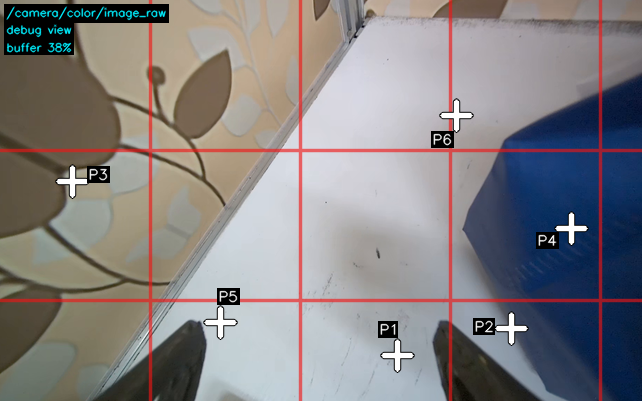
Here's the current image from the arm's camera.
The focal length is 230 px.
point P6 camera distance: 278 mm
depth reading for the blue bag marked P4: 97 mm
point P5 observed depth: 239 mm
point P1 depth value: 189 mm
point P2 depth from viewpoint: 178 mm
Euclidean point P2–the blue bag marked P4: 121 mm
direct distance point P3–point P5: 179 mm
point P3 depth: 201 mm
